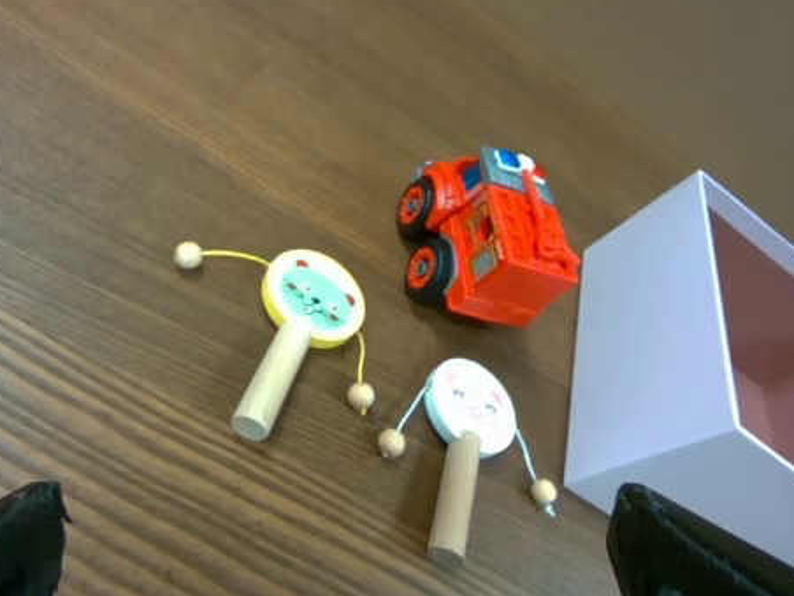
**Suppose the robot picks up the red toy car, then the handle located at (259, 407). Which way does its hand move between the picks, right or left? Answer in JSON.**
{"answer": "left"}

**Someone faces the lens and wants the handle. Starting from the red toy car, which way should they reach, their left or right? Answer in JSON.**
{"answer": "right"}

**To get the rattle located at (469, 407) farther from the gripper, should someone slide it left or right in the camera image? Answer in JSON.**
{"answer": "right"}

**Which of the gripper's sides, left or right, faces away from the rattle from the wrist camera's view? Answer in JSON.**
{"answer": "left"}

